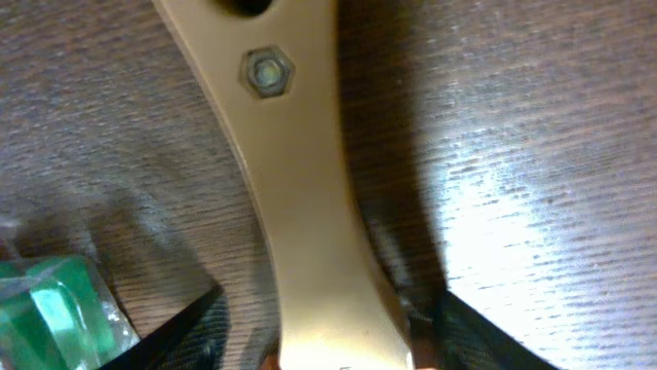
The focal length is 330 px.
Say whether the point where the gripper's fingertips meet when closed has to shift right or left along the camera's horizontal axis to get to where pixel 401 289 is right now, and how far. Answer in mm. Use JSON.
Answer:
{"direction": "right", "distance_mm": 21}

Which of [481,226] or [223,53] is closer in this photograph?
[223,53]

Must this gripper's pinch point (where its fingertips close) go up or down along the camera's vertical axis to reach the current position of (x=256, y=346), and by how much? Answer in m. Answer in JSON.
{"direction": "down", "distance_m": 0.018}

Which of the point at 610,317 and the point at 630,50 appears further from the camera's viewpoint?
the point at 610,317

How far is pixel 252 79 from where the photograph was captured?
61 mm

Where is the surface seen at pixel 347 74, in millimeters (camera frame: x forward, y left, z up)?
(65, -4, 21)

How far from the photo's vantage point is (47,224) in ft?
0.278

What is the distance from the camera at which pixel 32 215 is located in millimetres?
84

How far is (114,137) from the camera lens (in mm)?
73

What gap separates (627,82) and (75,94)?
111 mm

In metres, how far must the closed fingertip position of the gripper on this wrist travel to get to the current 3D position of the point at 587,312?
0.076

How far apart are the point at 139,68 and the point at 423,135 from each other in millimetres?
59

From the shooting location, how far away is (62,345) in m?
0.084

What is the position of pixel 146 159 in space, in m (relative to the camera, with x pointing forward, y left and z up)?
(0.075, 0.041, 0.005)

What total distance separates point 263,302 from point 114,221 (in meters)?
0.045

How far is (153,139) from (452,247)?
2.98 inches

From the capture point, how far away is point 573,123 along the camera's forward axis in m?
0.069

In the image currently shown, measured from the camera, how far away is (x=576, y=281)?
8.9 centimetres

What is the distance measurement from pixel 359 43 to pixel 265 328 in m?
0.085

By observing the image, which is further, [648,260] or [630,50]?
[648,260]

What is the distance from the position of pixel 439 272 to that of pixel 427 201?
0.023 metres

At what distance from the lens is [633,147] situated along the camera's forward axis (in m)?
0.071

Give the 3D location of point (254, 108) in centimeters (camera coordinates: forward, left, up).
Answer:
(6.3, 1.3, 1.4)

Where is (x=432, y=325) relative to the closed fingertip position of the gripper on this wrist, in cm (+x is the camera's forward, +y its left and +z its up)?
(0.2, -3.2, -0.7)

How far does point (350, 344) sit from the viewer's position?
0.082 m
